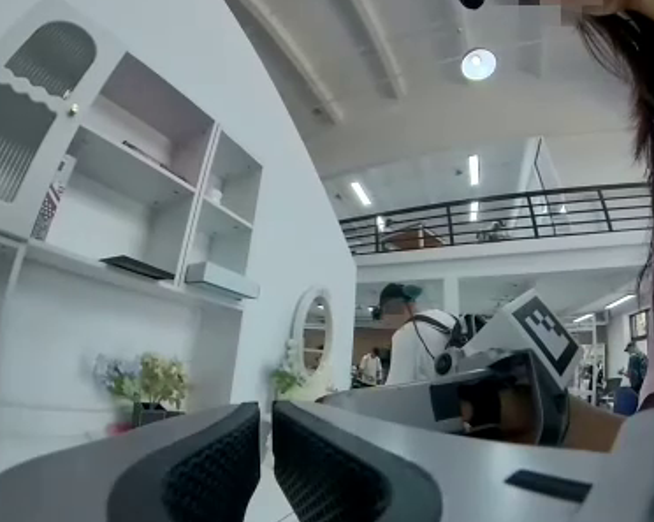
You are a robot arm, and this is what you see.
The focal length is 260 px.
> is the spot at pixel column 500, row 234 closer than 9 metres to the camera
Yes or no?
yes
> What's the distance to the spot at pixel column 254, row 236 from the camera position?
1.01 metres
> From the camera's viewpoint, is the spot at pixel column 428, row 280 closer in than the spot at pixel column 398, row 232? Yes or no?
yes
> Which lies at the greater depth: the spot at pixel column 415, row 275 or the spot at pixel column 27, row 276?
the spot at pixel column 415, row 275
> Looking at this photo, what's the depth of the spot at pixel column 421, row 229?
4.92 metres
